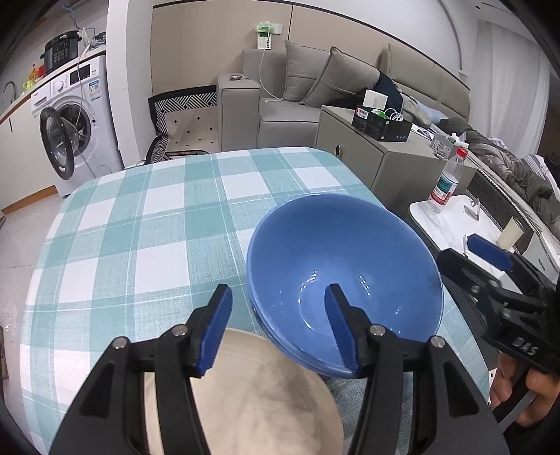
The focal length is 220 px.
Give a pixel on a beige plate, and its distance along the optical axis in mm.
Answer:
(252, 396), 154 mm

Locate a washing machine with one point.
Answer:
(70, 130)

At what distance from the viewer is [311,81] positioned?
1178 millimetres

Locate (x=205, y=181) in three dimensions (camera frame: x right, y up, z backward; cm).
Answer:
(-13.9, 9.7, -38.5)

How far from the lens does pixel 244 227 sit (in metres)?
0.313

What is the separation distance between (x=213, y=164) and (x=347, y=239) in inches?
13.30

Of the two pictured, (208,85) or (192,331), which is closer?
(192,331)

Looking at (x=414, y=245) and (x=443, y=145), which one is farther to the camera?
(x=443, y=145)

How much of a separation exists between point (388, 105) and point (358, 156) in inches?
32.46

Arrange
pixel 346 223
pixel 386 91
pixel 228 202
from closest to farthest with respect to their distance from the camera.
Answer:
pixel 346 223 → pixel 228 202 → pixel 386 91

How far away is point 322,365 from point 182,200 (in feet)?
1.088

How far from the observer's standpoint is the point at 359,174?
64.5 cm

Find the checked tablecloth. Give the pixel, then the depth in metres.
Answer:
[147, 224], 0.297 metres

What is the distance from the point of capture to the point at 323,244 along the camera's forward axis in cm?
21.7

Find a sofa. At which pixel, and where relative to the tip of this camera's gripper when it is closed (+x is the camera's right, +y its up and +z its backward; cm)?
[298, 105], offset (12.3, 85.4, -107.8)

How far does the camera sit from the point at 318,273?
21.3 centimetres

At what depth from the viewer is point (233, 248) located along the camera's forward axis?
0.285 metres

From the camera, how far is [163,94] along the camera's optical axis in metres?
1.197

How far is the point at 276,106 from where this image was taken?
3.727 ft

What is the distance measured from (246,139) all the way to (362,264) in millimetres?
962

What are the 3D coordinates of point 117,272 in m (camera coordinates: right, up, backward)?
(-0.222, -0.055, -0.230)
